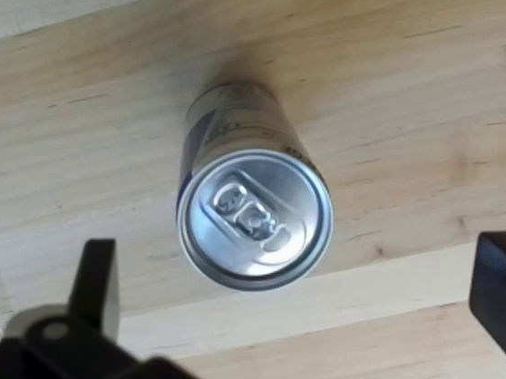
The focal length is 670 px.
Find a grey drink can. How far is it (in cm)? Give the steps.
Position in the image: (255, 207)
Edge pixels: (180, 186), (325, 186)
Size in pixels = 325 - 180 = 145 px
Actual size ≈ 4.7 cm
Distance = focal length * actual size / size in pixels = 670 * 4.7 / 145 = 21.7 cm
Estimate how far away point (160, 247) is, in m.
0.35
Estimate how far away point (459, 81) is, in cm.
32.0
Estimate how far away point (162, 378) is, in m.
0.10
